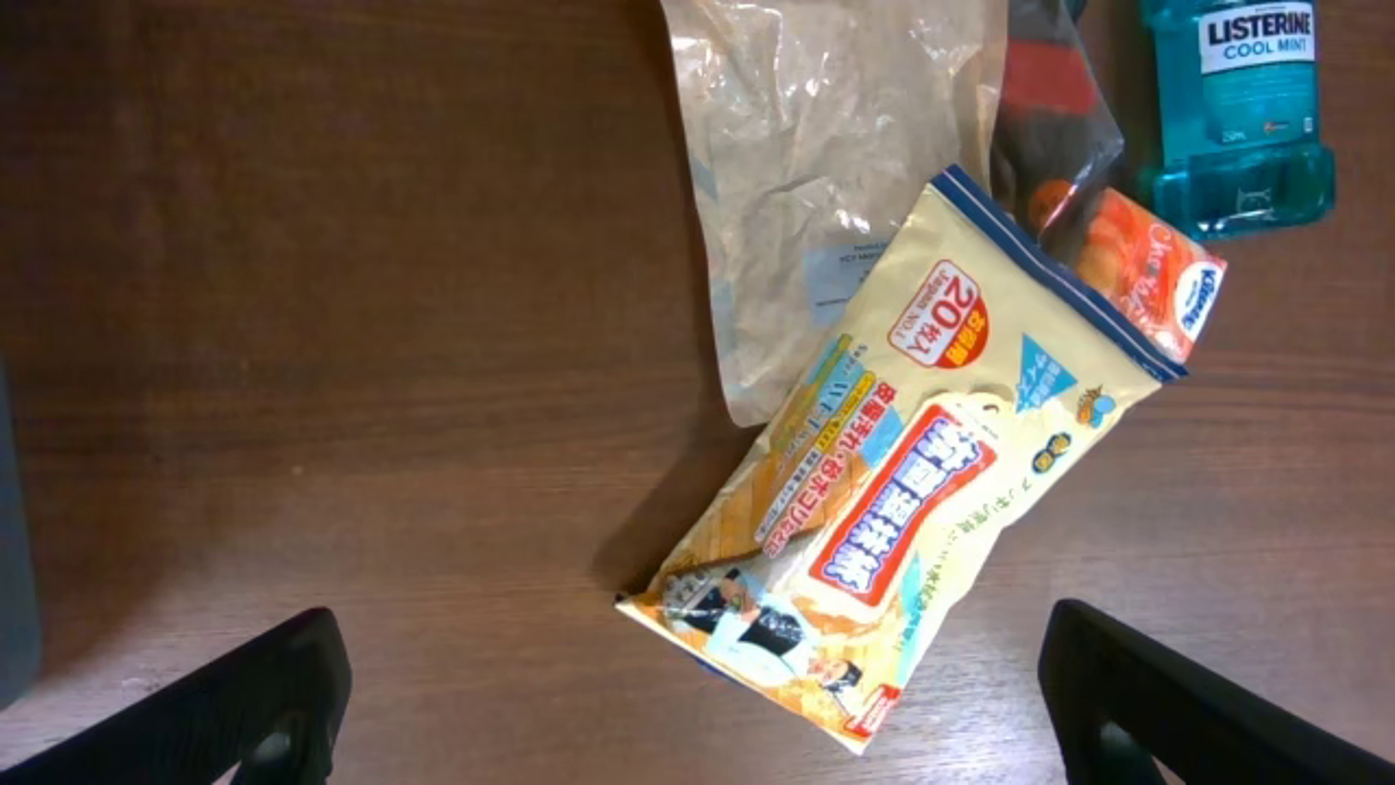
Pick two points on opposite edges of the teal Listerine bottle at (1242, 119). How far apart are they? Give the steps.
True size ≈ 6.7 cm
Edges: (1160, 119), (1319, 119)
Size in the image = 1319 - 1160 = 159 px
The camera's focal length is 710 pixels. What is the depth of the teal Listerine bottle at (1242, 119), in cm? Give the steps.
Depth = focal length * true size / size in the image = 710 * 6.7 / 159 = 29.9 cm
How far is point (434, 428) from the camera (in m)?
0.294
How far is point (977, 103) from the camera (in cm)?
29.9
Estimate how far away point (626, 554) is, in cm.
31.1
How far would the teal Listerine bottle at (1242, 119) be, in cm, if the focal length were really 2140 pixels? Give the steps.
Depth = focal length * true size / size in the image = 2140 * 6.7 / 159 = 90.2 cm
